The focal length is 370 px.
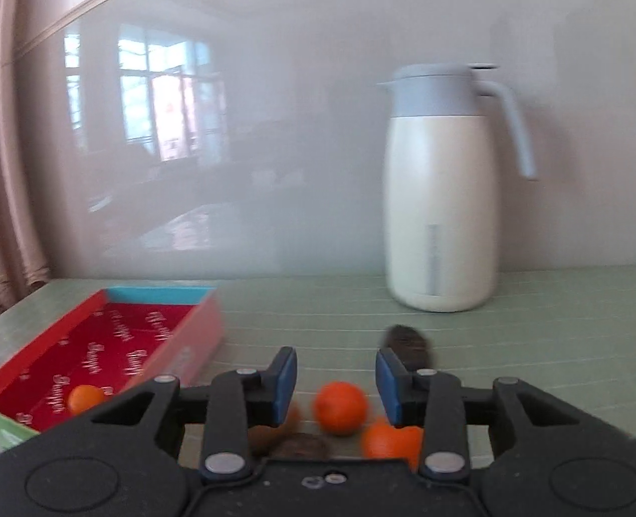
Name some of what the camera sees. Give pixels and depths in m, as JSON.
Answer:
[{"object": "white thermos jug", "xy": [440, 188], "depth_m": 0.356}, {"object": "orange", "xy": [340, 407], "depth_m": 0.242}, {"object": "box", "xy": [195, 334], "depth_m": 0.338}]

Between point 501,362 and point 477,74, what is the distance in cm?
35.7

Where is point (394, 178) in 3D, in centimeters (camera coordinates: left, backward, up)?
(-8.1, -38.9, 8.5)

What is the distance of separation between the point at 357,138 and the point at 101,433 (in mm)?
478

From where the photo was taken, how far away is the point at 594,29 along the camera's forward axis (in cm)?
34.0

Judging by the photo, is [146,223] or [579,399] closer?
[579,399]

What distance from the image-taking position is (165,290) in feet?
1.33

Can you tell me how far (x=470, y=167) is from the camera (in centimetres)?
34.7

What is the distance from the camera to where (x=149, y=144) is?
56.3 cm

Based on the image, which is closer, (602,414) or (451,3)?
(602,414)

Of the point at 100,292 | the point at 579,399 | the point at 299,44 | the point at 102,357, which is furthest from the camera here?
the point at 299,44

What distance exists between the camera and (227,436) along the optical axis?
0.214 ft

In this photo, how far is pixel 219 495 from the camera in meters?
0.05

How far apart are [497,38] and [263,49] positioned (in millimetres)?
322

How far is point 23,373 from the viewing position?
0.28 m

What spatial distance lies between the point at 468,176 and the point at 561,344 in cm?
19.3

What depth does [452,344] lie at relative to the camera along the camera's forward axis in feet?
1.11

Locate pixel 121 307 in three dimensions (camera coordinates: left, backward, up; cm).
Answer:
(24.8, -42.3, -5.9)
